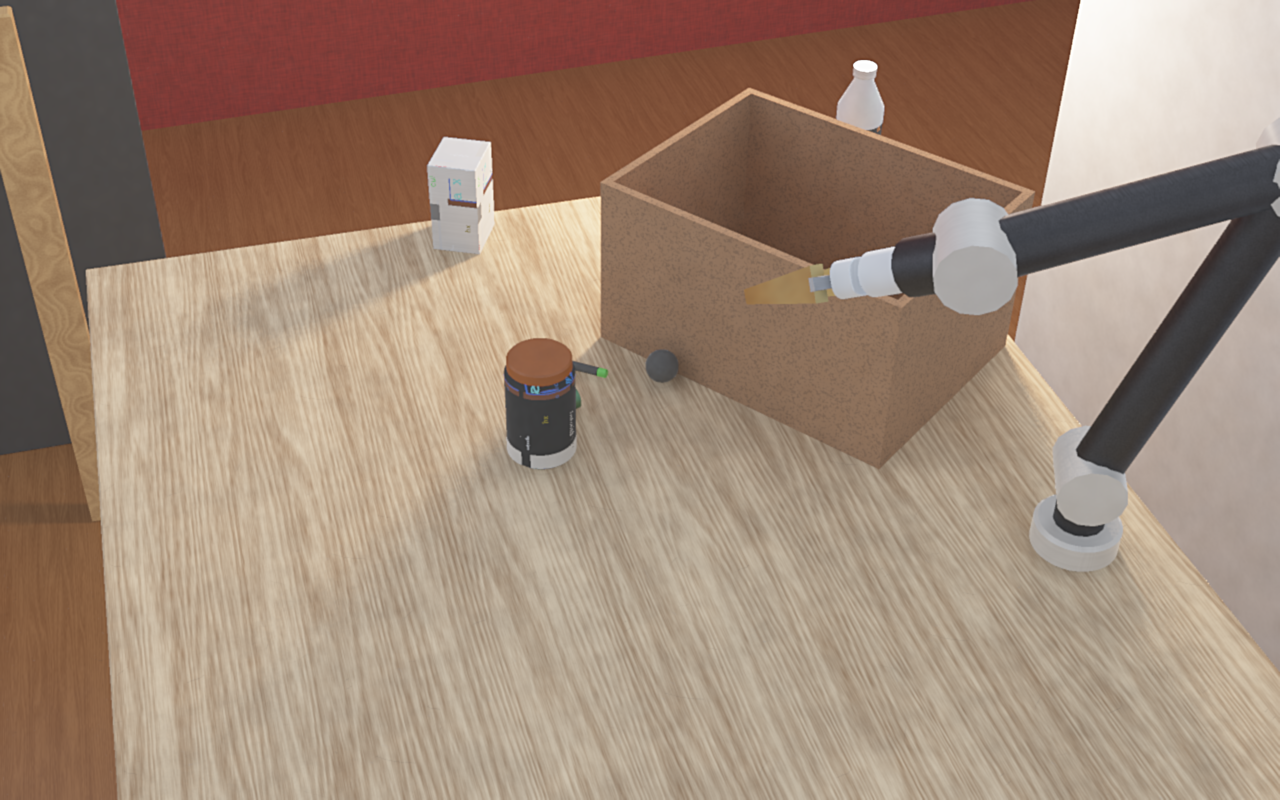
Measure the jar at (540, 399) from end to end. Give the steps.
Physical size ≈ 14.5 cm
Edges: (540, 338), (540, 468)
Size in pixels = 468 - 338 = 130 px
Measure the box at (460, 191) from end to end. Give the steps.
Physical size ≈ 14.6 cm
Edges: (458, 139), (463, 251)
Size in pixels = √((463 - 458)² + (251 - 139)²) = 112 px
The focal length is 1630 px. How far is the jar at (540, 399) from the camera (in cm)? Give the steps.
Depth = focal length × physical size / size in pixels = 1630 × 14.5 / 130 = 181.8 cm
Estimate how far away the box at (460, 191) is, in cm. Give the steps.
Depth = focal length × physical size / size in pixels = 1630 × 14.6 / 112 = 212.5 cm
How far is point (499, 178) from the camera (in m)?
4.076
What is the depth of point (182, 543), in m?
1.709
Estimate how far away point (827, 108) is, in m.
4.391
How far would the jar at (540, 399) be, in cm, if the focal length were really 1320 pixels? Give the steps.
Depth = focal length × physical size / size in pixels = 1320 × 14.5 / 130 = 147.2 cm
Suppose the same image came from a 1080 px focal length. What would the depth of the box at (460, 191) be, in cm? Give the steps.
Depth = focal length × physical size / size in pixels = 1080 × 14.6 / 112 = 140.8 cm
